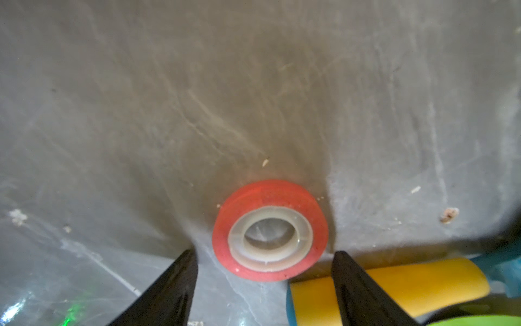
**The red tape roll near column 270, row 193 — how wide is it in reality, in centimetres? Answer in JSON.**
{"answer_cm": 5.3}

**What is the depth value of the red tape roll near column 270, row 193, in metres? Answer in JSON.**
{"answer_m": 0.079}

